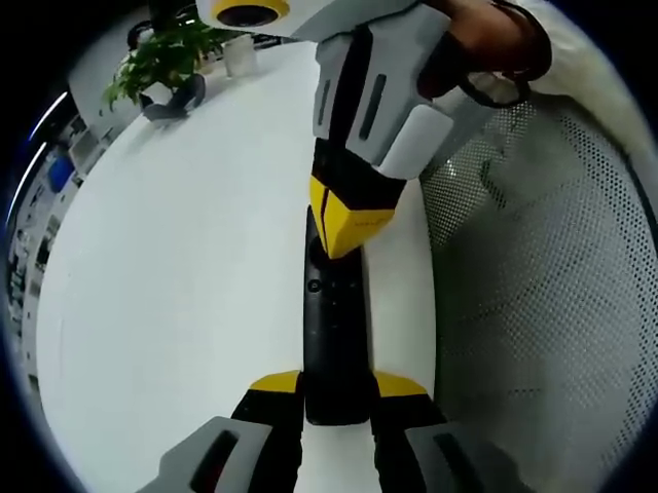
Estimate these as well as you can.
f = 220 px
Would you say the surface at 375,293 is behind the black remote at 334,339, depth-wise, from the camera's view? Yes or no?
yes

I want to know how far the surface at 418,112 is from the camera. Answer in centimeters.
4.9 centimeters

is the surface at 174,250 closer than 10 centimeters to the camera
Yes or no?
no

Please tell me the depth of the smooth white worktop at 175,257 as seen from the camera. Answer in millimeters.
164 millimeters

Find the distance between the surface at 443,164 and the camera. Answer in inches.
7.4 inches

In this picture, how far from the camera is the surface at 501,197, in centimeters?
13.5 centimeters

